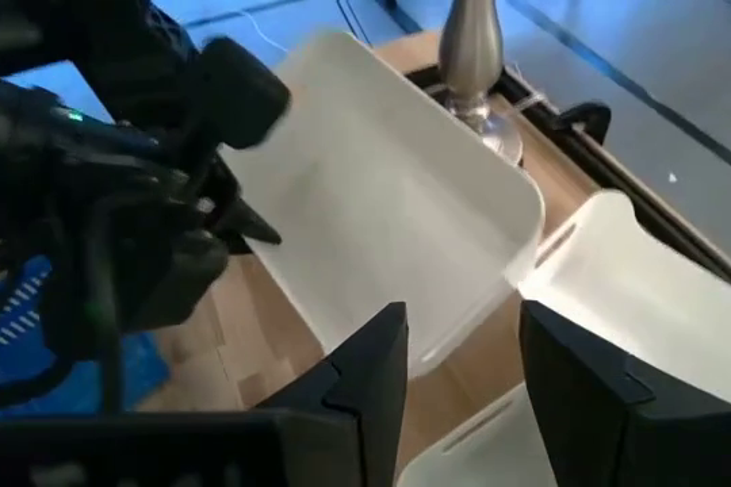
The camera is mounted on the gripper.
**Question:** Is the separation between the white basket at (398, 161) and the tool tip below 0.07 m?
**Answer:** Nope.

